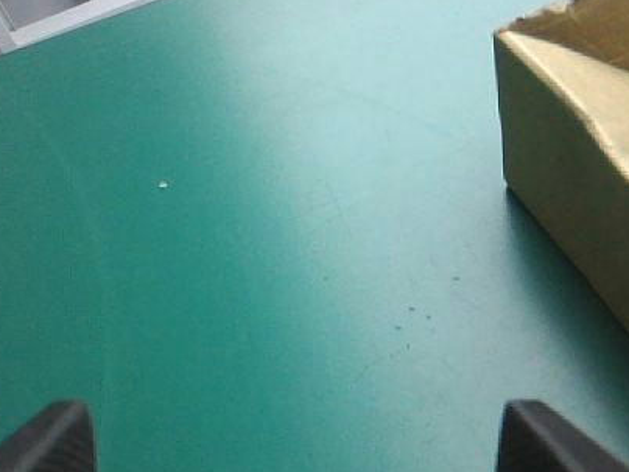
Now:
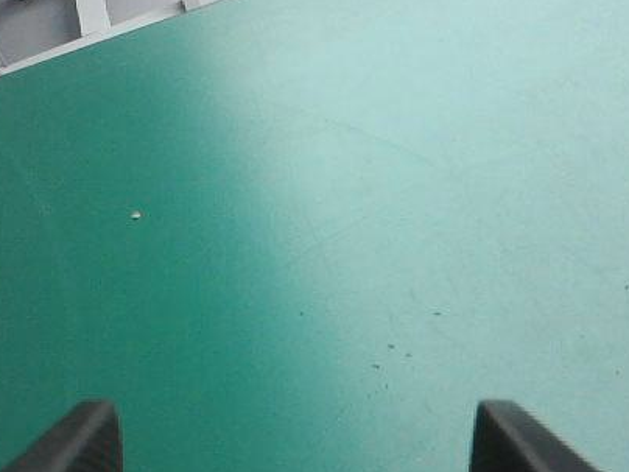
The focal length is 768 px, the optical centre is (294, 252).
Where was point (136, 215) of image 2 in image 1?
[163, 185]
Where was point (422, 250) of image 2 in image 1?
[440, 218]
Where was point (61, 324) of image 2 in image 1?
[96, 290]
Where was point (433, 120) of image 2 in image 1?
[450, 91]
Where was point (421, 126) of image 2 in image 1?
[438, 98]
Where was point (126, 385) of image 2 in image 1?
[161, 347]
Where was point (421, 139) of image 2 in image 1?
[438, 110]
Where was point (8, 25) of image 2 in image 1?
out of view
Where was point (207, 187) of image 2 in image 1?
[232, 158]
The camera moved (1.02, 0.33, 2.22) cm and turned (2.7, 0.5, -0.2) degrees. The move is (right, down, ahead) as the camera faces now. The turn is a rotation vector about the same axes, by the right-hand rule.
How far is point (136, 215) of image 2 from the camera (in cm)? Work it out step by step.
Match in image 1: (163, 185)
Lens distortion: small
Corrected for the turn = (163, 185) rotated by (-2.7, -0.5, 0.2) degrees = (157, 221)
Disparity in x = 157 - 136 = 21 px
Pixels from centre = 157 - 294 = -137 px
Depth = (focal length × move right - pixels from centre × move ahead) / disparity = (768 × 1.02 - (-137) × 2.22) / 21 = (783.36 - (-304.14)) / 21 = 1087.5 / 21 = 51.8 cm
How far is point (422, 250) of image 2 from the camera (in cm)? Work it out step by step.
Match in image 1: (440, 218)
Lens distortion: small
Corrected for the turn = (440, 218) rotated by (-2.7, -0.5, 0.2) degrees = (433, 255)
Disparity in x = 433 - 422 = 11 px
Pixels from centre = 433 - 294 = 139 px
Depth = (focal length × move right - pixels from centre × move ahead) / disparity = (768 × 1.02 - 139 × 2.22) / 11 = (783.36 - 308.58) / 11 = 474.78 / 11 = 43.2 cm
